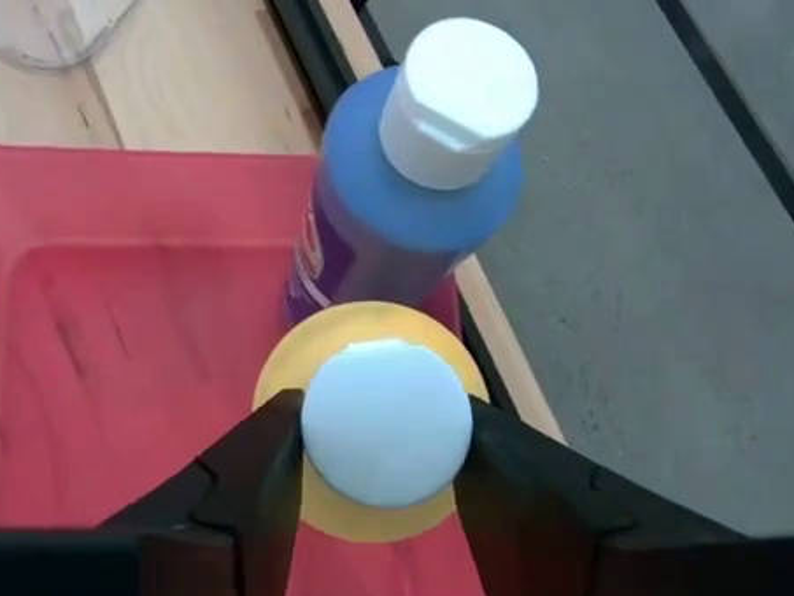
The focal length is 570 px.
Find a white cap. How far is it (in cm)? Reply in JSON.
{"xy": [461, 99], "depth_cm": 10.7}
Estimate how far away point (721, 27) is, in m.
1.592
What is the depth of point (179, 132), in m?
0.275
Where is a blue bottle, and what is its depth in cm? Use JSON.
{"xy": [419, 176], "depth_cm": 12.2}
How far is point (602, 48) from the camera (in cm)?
148.2
